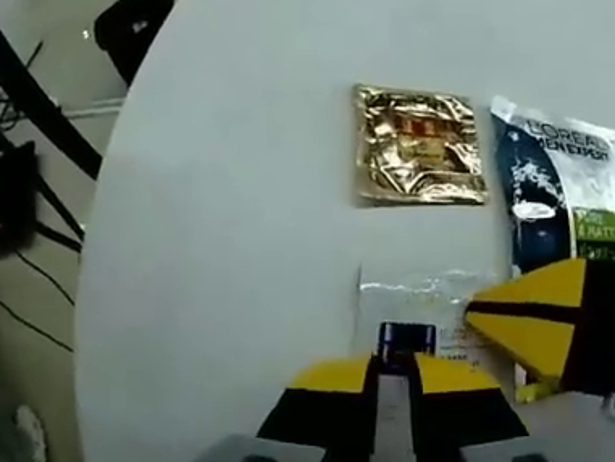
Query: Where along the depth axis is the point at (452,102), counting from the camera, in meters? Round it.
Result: That's 0.16 meters.
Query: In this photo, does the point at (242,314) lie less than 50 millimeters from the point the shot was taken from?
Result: No
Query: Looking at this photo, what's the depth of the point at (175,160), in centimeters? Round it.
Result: The camera is 15 centimeters from the point at (175,160).
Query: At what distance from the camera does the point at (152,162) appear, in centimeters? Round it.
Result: I'd say 15 centimeters.
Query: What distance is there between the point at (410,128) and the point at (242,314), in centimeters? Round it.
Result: approx 11 centimeters
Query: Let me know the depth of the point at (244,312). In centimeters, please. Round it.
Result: I'd estimate 13 centimeters.
